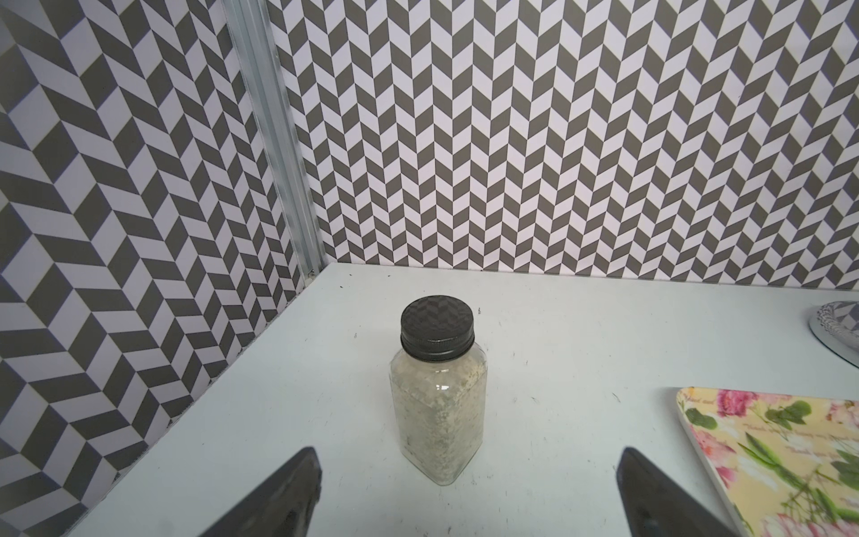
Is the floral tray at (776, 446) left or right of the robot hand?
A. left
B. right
B

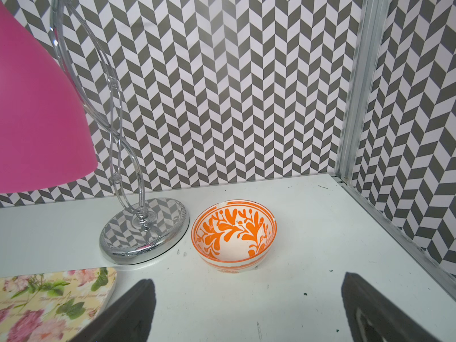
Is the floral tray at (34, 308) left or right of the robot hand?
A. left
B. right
A

